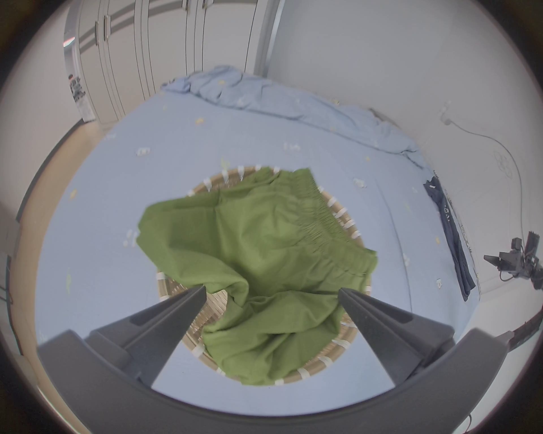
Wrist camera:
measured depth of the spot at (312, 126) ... 504 millimetres.
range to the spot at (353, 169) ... 417 millimetres.
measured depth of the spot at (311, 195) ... 206 millimetres.
